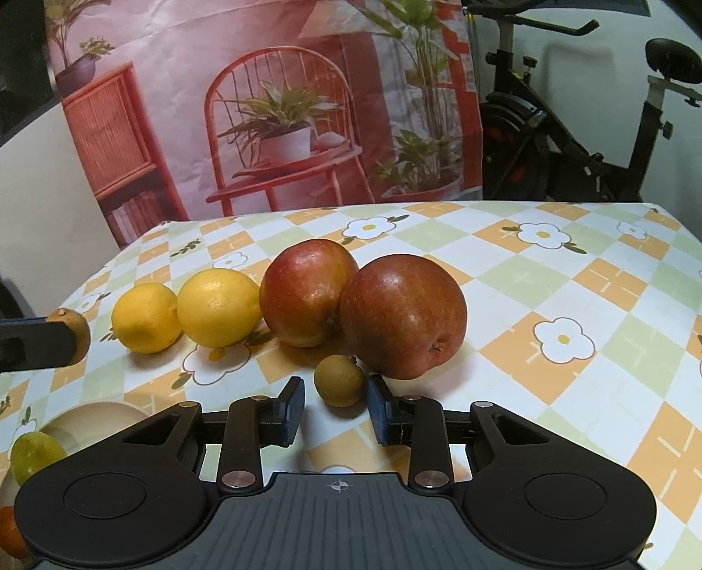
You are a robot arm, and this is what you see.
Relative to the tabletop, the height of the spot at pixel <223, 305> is 37 millimeters.
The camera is 141 millimeters above the tabletop.
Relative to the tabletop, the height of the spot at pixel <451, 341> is 30 millimeters.
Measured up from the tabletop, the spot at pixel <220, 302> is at 39 millimeters.
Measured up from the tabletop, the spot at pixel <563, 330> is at 0 millimeters.
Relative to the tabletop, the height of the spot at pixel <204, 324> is 30 millimeters.
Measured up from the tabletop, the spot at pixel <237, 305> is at 34 millimeters.
